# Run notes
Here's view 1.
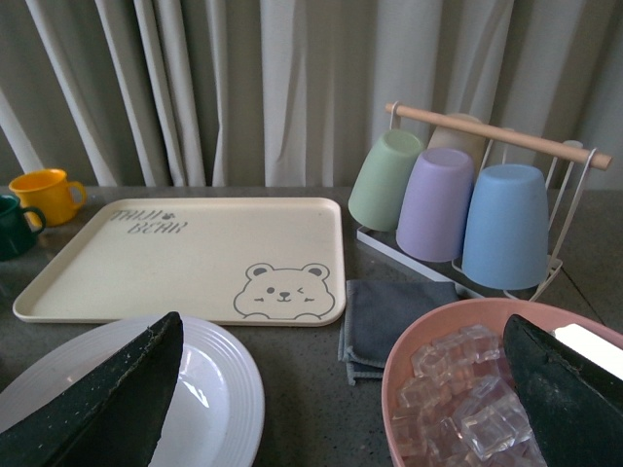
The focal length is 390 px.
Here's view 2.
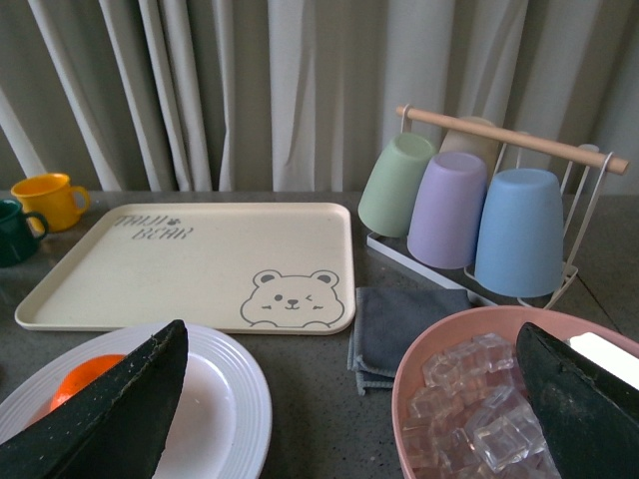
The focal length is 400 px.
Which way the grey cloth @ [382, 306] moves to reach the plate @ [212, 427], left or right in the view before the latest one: left.
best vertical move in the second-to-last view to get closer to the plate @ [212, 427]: down
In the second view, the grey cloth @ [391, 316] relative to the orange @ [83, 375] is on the right.
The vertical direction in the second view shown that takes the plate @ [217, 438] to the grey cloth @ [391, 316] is up.
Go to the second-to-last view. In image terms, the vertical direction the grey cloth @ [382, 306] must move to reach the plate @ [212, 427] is down.
